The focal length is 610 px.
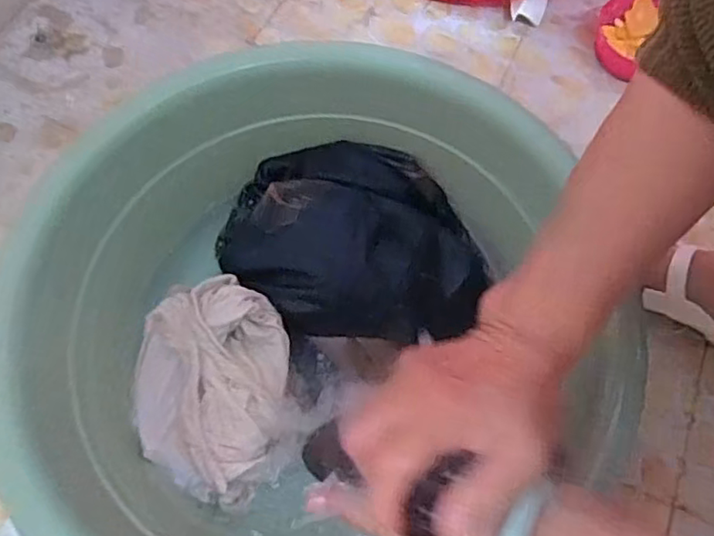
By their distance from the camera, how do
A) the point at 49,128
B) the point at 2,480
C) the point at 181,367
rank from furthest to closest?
1. the point at 49,128
2. the point at 181,367
3. the point at 2,480

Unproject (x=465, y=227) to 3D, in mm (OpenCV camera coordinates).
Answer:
(106, -39, 591)

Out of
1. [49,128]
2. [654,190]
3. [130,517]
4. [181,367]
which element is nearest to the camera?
[654,190]

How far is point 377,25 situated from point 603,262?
539mm

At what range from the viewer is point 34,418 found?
0.43 meters

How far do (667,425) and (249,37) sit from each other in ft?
2.08

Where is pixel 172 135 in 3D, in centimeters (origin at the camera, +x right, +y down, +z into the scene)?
(-15.8, -11.4, 52.9)

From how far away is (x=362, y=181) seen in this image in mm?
565

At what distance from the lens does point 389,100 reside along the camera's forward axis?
0.55 meters

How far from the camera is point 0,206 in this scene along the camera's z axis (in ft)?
2.19

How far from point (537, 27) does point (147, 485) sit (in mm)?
669

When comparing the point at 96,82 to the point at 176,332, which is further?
the point at 96,82

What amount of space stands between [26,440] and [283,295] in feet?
0.71

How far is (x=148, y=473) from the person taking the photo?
50.9cm

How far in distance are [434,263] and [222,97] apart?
239 millimetres

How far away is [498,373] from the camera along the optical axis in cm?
33.0

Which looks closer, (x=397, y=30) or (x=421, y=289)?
(x=421, y=289)

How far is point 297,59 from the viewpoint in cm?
52.9

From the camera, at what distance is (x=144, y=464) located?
0.51 m

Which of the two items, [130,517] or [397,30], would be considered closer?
[130,517]

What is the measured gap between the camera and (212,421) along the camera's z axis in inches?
20.32

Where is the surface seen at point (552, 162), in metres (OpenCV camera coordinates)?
(0.166, -0.090, 0.512)

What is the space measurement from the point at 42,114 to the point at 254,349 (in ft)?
1.31
